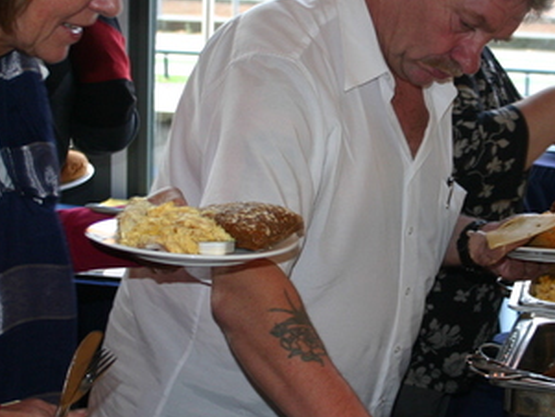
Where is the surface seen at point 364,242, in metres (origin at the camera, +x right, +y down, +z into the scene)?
(0.11, 0.04, 1.39)

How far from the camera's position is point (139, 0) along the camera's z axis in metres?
4.21

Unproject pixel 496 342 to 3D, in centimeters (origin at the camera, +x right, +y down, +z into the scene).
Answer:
(39, 24, 187)

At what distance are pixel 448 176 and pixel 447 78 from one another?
0.60 feet

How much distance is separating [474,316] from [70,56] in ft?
3.61

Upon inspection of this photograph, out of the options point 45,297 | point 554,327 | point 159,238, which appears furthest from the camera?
point 554,327

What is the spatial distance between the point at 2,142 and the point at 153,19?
2901mm

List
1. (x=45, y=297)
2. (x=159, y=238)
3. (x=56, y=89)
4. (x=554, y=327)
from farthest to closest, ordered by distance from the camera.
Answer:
(x=56, y=89) > (x=554, y=327) > (x=45, y=297) > (x=159, y=238)

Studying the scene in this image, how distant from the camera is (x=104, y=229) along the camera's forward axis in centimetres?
133

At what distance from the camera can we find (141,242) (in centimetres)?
121

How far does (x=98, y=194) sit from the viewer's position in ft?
14.4

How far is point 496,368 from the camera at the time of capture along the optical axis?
4.77ft

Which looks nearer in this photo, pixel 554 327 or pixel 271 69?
pixel 271 69

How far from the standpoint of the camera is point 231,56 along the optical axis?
4.33 ft

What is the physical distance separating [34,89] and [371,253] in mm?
534

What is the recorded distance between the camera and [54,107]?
7.62 feet

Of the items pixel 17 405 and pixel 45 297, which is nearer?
pixel 17 405

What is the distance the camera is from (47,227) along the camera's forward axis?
1440 millimetres

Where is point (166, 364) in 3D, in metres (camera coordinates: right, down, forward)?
(-0.15, 0.21, 1.45)

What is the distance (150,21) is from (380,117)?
296cm

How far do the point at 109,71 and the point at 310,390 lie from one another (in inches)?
57.8

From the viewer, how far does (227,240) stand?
1122 millimetres

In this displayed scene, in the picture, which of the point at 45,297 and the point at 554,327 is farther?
the point at 554,327
